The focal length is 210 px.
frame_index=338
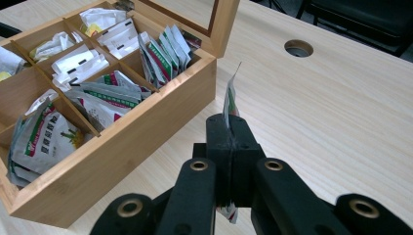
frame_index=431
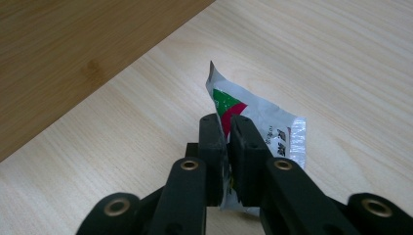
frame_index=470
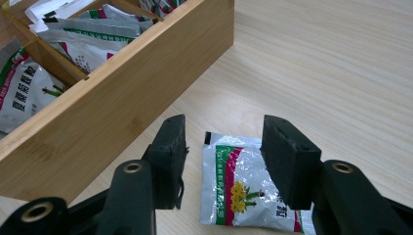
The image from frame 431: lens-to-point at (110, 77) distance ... 0.15 m
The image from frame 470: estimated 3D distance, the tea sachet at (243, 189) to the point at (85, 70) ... 0.16 m
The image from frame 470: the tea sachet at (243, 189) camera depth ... 0.15 m
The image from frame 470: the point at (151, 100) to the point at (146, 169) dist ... 0.12 m
